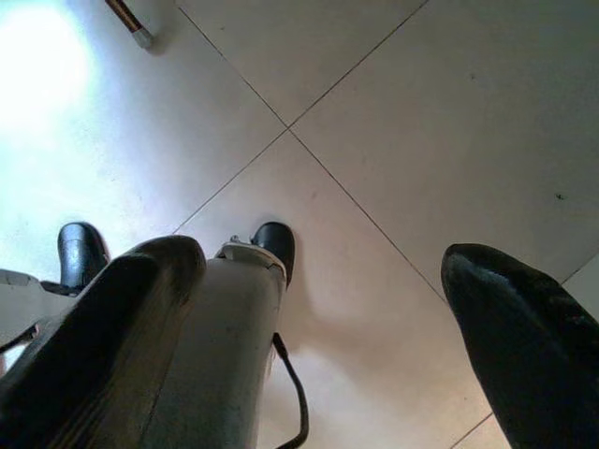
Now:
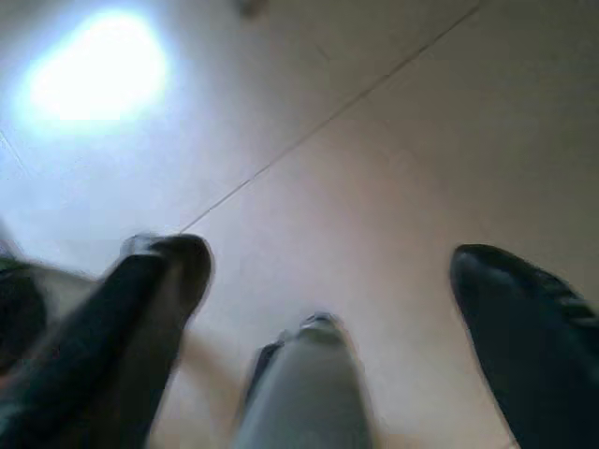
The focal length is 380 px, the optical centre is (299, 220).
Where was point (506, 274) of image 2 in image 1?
on the gripper
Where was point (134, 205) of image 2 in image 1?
hidden
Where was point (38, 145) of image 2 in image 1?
out of view
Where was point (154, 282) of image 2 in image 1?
on the gripper
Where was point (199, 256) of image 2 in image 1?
on the gripper
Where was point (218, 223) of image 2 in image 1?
hidden
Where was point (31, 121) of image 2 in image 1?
out of view
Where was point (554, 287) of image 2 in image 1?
on the gripper
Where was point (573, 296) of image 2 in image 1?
on the gripper
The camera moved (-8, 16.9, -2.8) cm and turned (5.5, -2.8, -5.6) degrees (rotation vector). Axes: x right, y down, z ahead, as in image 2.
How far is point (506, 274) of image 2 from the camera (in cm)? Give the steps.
Same point in image 1: it moves with the camera, so can't triangulate
Depth ≈ 7.7 cm
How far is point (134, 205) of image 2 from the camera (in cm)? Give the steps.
Same point in image 1: hidden, so can't triangulate
Depth ≈ 65.6 cm
